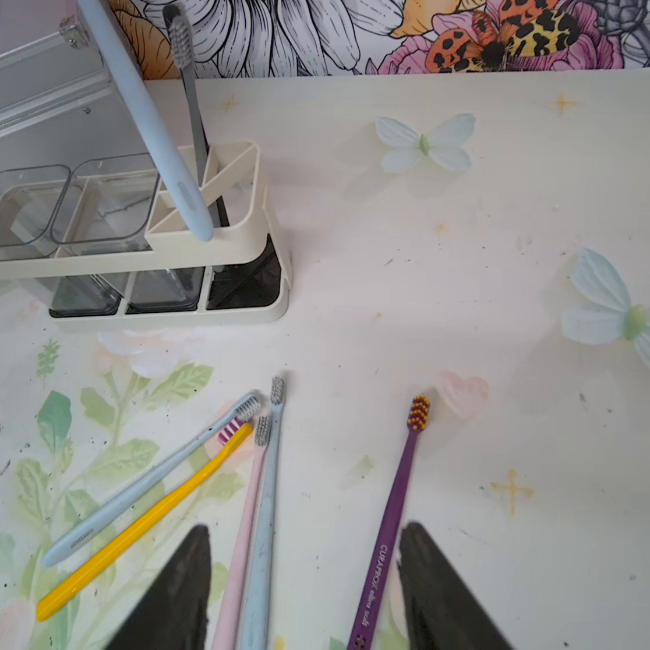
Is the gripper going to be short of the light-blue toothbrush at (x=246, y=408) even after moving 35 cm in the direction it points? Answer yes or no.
no
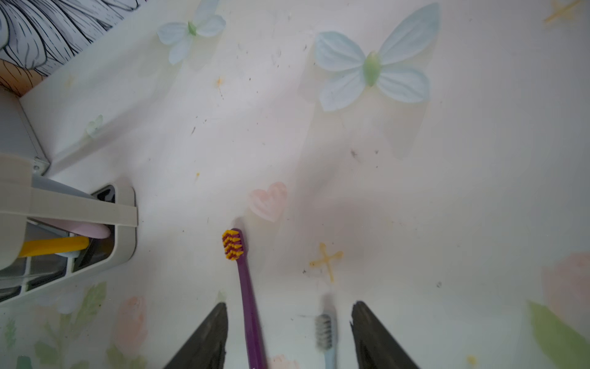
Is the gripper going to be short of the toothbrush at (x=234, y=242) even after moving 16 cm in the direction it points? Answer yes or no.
no
